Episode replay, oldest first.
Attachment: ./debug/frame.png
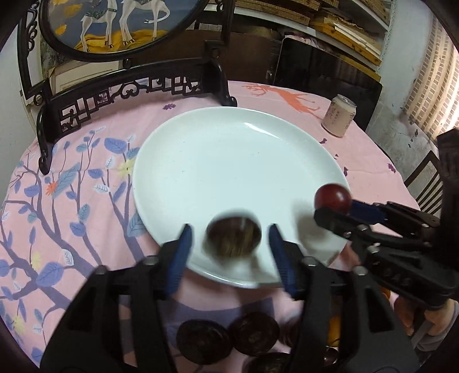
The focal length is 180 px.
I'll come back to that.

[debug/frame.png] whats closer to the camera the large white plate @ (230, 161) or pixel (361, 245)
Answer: pixel (361, 245)
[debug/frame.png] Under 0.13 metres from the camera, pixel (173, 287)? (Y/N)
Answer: Y
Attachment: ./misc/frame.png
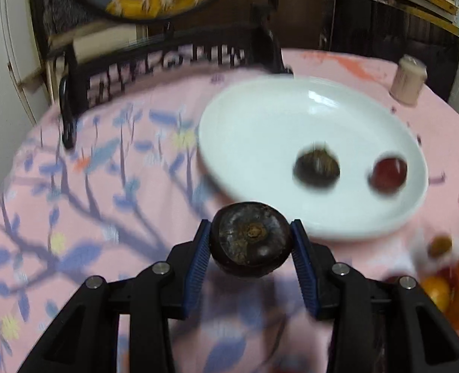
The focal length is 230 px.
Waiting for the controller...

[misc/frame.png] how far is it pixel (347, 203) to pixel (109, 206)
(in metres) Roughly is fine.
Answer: 0.23
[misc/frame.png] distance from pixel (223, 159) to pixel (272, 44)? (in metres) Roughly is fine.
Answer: 0.27
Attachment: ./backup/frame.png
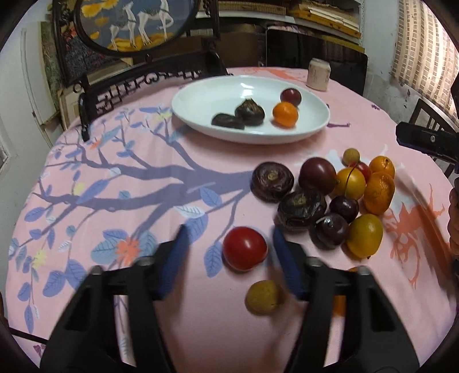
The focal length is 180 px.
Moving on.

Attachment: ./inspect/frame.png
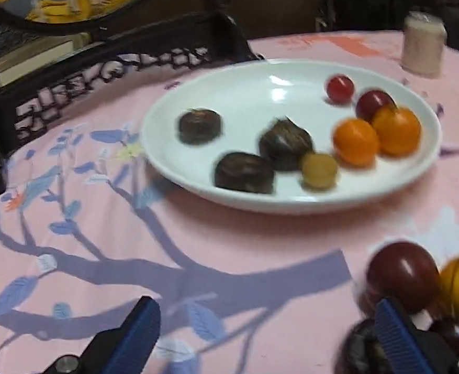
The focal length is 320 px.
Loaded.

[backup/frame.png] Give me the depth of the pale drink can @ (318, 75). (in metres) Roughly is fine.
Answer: 0.37
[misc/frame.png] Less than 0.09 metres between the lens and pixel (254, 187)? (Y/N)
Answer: N
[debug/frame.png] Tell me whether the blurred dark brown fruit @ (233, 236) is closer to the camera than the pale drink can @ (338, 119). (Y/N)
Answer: Y
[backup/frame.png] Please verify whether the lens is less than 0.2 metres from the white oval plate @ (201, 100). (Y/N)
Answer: N
